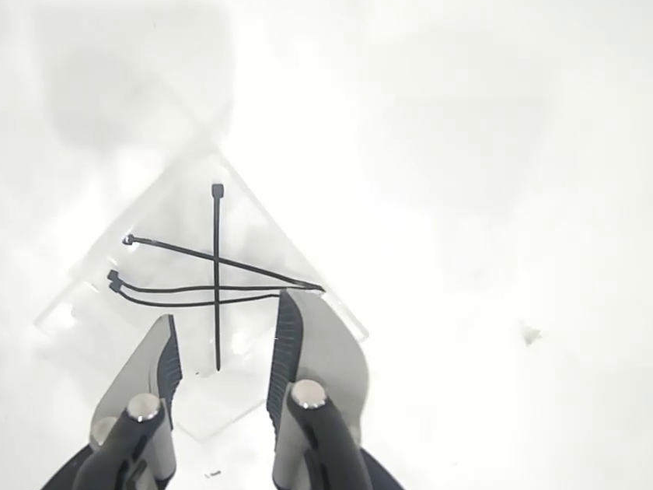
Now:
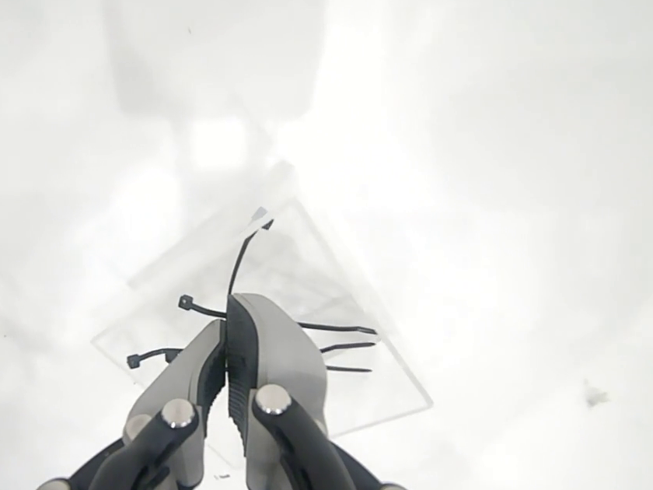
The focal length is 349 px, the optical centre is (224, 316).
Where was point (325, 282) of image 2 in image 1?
[265, 246]
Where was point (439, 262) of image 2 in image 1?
[364, 212]
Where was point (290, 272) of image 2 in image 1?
[230, 240]
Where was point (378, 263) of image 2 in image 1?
[311, 220]
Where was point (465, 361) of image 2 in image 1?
[402, 306]
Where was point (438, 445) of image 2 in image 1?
[394, 394]
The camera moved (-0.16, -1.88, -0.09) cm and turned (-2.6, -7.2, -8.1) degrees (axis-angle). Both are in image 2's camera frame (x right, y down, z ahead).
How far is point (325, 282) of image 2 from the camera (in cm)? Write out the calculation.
Match in image 1: (265, 246)
Lens distortion: small
Corrected for the turn = (265, 246) rotated by (2.6, 7.2, 8.1) degrees = (322, 237)
Parallax in y = 237 − 282 = -45 px
Pixels from centre = 237 − 316 = -79 px
Depth = (focal length × move down − pixels from centre × move ahead) ÷ parallax = (349 × (-1.88) − (-79) × (-0.09)) ÷ (-45) = (-656.12 − 7.11) ÷ (-45) = -663.23 ÷ (-45) = 14.7 cm
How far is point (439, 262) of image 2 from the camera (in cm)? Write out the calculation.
Match in image 1: (364, 212)
Lens distortion: small
Corrected for the turn = (364, 212) rotated by (2.6, 7.2, 8.1) degrees = (436, 213)
Parallax in y = 213 − 262 = -49 px
Pixels from centre = 213 − 316 = -103 px
Depth = (focal length × move down − pixels from centre × move ahead) ÷ parallax = (349 × (-1.88) − (-103) × (-0.09)) ÷ (-49) = (-656.12 − 9.27) ÷ (-49) = -665.39 ÷ (-49) = 13.6 cm
